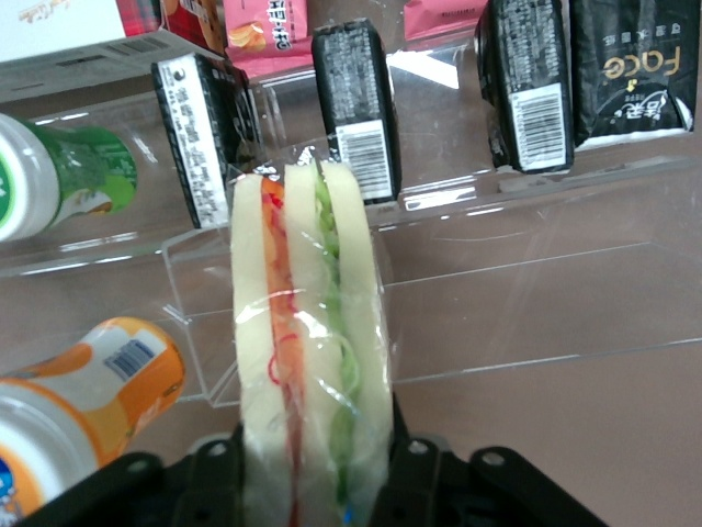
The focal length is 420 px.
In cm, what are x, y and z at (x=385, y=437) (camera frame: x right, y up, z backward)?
(0.8, -4.7, -11.4)

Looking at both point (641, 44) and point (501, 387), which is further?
point (501, 387)

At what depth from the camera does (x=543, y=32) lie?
0.161 m

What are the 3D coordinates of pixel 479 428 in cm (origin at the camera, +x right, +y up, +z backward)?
(10.6, -14.0, -35.8)

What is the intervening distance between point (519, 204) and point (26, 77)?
0.326 metres

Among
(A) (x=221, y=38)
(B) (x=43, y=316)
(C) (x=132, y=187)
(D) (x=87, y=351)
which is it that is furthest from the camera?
(B) (x=43, y=316)

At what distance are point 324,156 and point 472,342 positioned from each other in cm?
21.9

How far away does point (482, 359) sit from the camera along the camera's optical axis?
1.128 ft

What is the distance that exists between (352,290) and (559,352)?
269 mm

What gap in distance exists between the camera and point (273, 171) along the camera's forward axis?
166mm

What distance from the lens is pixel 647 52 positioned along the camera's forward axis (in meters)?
0.180

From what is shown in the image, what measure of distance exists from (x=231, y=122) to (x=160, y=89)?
0.032 meters

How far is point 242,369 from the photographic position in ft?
0.402

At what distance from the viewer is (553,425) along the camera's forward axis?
0.351 m

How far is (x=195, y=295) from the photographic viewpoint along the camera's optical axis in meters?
0.207

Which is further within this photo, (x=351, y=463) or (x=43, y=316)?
(x=43, y=316)

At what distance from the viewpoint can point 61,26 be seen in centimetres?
20.7
